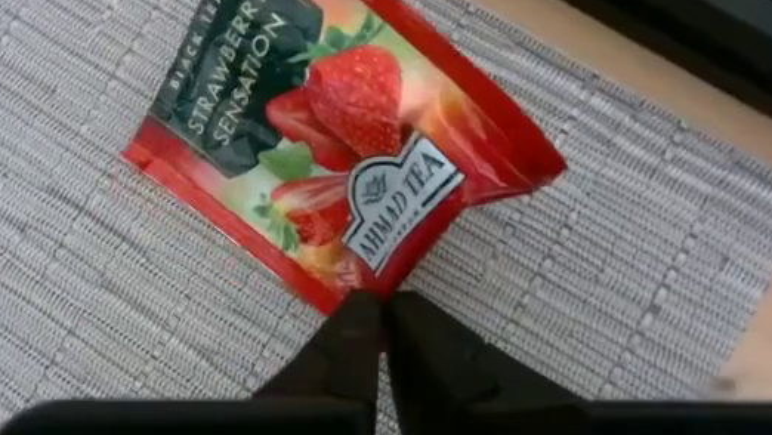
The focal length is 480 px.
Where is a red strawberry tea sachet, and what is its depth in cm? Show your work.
Location: (329, 133)
Opposite edges: (235, 239), (427, 23)
Span in the image = √((427 − 235)² + (239 − 23)²) = 289 px
Real span ≈ 5.9 cm
Distance from the camera = focal length × real span ÷ span in the image = 480 × 5.9 ÷ 289 = 9.8 cm
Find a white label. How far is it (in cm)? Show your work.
Location: (398, 185)
Opposite edges: (345, 243), (434, 146)
Span in the image = √((434 − 345)² + (243 − 146)²) = 132 px
Real span ≈ 2.6 cm
Distance from the camera = focal length × real span ÷ span in the image = 480 × 2.6 ÷ 132 = 9.5 cm
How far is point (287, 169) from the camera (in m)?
0.101
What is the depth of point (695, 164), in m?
0.101
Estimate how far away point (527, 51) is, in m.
0.107
